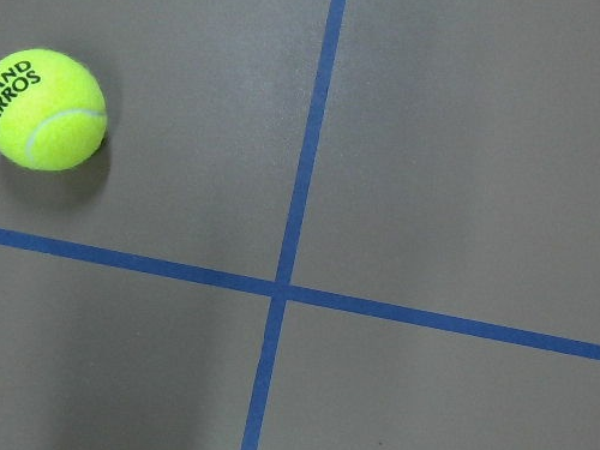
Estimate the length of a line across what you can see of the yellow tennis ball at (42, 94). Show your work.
Actual span ≈ 6.6 cm
Edges: (42, 48), (42, 169)
Apparent span = 169 - 48 = 121 px
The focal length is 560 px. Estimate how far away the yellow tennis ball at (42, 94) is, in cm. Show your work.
Distance = focal length * actual span / apparent span = 560 * 6.6 / 121 = 30.5 cm
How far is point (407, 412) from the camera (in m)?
0.354
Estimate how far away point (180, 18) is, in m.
0.371
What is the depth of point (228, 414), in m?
0.348
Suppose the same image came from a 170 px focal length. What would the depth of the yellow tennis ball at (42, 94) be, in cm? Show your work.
Distance = focal length * actual span / apparent span = 170 * 6.6 / 121 = 9.3 cm
